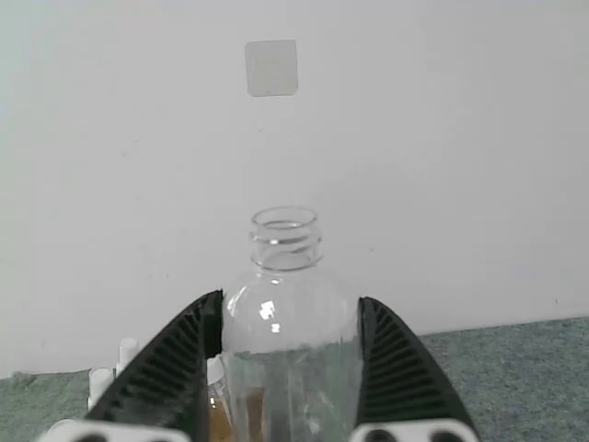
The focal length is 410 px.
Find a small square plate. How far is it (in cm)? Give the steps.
Pixel: (272, 67)
Endpoints: (245, 70), (296, 67)
Span in pixels = √((296 − 245)² + (70 − 67)²) = 51 px
Actual span ≈ 6.1 cm
Depth = focal length × actual span / span in pixels = 410 × 6.1 / 51 = 49.0 cm
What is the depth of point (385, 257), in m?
0.598
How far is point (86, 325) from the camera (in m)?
0.620
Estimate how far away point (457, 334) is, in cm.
62.6
